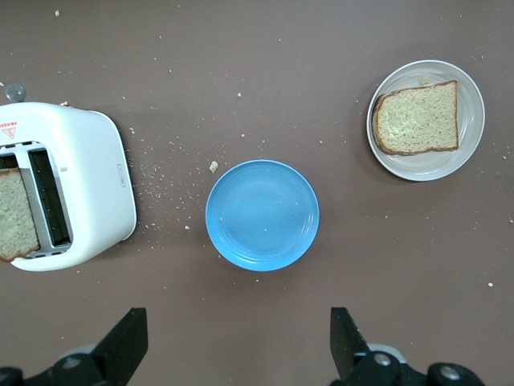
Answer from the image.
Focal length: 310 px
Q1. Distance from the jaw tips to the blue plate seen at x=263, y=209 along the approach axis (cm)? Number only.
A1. 39.5

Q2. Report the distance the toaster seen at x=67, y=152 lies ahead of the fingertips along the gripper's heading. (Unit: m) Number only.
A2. 0.237

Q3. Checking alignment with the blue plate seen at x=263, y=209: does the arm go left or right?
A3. right

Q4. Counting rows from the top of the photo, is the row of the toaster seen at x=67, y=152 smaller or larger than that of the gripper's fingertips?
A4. smaller

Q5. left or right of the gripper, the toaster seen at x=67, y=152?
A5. left

